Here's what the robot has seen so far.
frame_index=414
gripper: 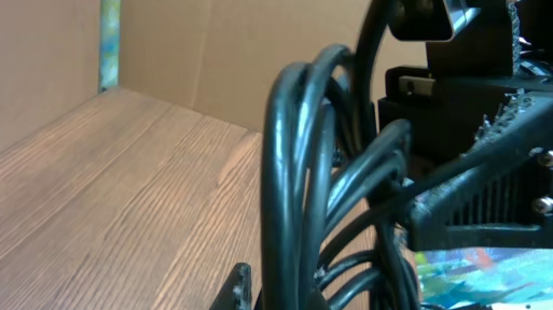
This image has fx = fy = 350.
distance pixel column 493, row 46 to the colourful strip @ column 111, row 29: 88 centimeters
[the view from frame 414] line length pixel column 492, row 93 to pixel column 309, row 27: 67 centimeters
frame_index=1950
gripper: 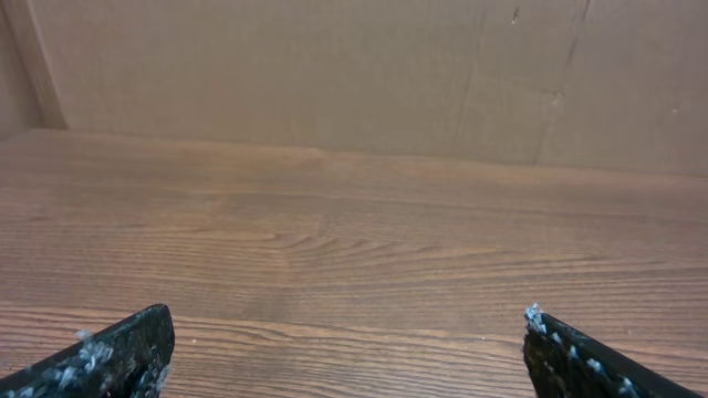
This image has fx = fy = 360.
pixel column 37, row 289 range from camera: 32 centimeters
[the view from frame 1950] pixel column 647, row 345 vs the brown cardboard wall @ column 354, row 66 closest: Pixel column 647, row 345
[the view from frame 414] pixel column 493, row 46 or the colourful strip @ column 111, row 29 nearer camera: Pixel column 493, row 46
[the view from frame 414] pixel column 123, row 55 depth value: 90 centimeters
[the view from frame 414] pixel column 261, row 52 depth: 83 centimeters
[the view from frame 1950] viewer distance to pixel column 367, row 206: 48 centimeters
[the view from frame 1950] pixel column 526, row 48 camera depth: 55 centimeters
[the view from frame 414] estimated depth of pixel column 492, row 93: 16 centimeters
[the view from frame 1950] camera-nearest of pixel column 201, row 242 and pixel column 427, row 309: Pixel column 427, row 309
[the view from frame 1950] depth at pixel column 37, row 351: 27 centimeters
